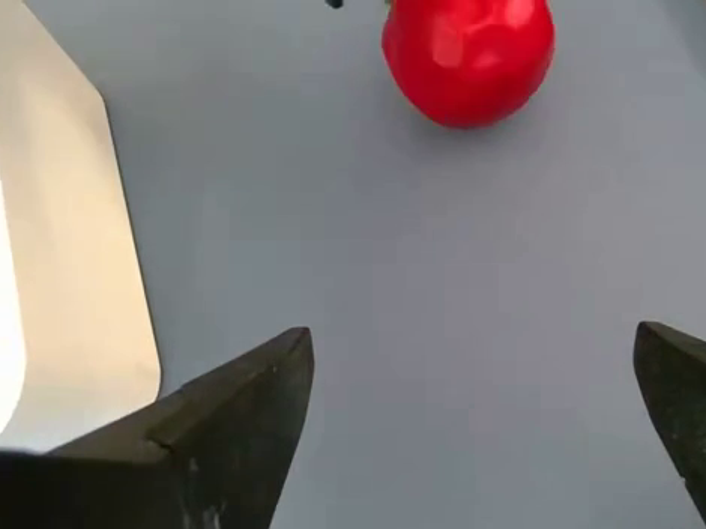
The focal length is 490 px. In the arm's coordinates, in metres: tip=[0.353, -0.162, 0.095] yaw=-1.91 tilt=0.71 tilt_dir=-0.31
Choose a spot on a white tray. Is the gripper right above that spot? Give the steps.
White tray: at (0, 286)
Spot straight below the gripper: (454, 394)
Error right in the picture ≈ -0.122 m
Error up in the picture ≈ 0.019 m
Picture right, in the arm's axes = (cos(yaw), sin(yaw)) = (cos(-1.91), sin(-1.91)) = (-0.333, -0.943)
Picture up, in the arm's axes = (-sin(yaw), cos(yaw)) = (0.943, -0.333)
Move = error right · picture right + error up · picture up = -0.122 · (-0.333, -0.943) + 0.019 · (0.943, -0.333) = (0.059, 0.109) m
New position = tip + move = (0.353, -0.162) + (0.059, 0.109) = (0.412, -0.053) m
Length of the move = √(0.059² + 0.109²) = 0.124 m
Lined up (within 0.02 m)? 0.124 ≥ 0.02, so no
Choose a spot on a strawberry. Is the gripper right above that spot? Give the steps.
Strawberry: at (469, 57)
Spot straight below the gripper: (454, 394)
Error right in the picture ≈ 0.006 m
Error up in the picture ≈ 0.116 m
Picture right, in the arm's axes = (cos(yaw), sin(yaw)) = (cos(-1.91), sin(-1.91)) = (-0.333, -0.943)
Picture up, in the arm's axes = (-sin(yaw), cos(yaw)) = (0.943, -0.333)
Move = error right · picture right + error up · picture up = 0.006 · (-0.333, -0.943) + 0.116 · (0.943, -0.333) = (0.107, -0.044) m
New position = tip + move = (0.353, -0.162) + (0.107, -0.044) = (0.460, -0.206) m
Length of the move = √(0.107² + (-0.044)²) = 0.116 m
Lined up (within 0.02 m)? 0.116 ≥ 0.02, so no
